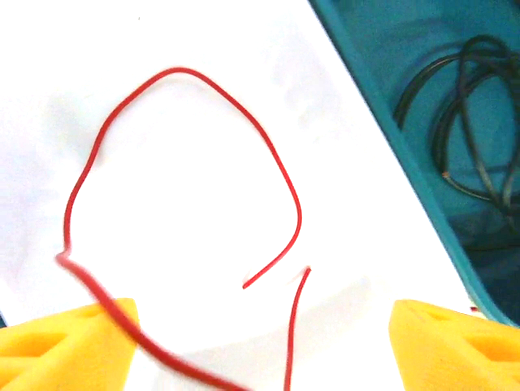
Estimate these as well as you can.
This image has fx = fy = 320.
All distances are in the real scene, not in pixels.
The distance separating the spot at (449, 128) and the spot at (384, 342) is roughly 14 cm.
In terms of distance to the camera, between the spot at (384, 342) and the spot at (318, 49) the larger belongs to the spot at (384, 342).
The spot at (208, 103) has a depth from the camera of 19 cm.
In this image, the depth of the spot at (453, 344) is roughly 7 cm.
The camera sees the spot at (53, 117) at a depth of 18 cm.
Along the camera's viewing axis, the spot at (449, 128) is 19 cm out.
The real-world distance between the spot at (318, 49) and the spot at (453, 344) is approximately 11 cm.
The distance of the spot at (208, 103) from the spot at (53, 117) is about 9 cm.
